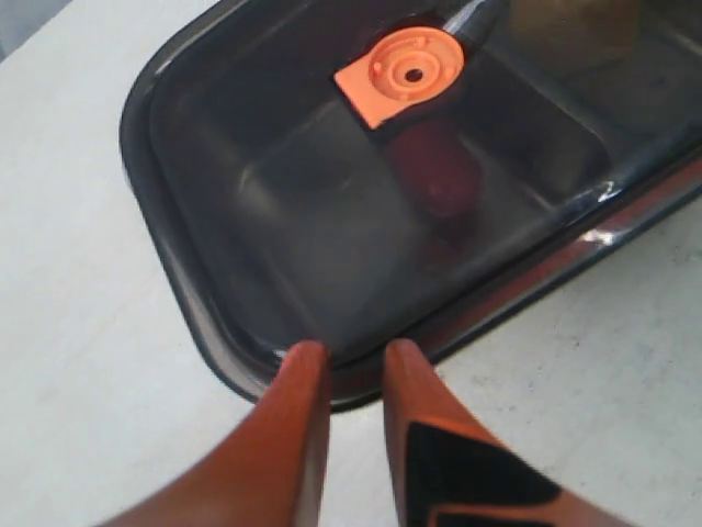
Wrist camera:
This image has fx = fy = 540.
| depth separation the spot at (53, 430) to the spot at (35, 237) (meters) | 0.048 |
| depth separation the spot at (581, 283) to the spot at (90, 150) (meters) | 0.097 |
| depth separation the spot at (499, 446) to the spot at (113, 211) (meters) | 0.197 |
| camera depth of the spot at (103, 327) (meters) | 0.248 |
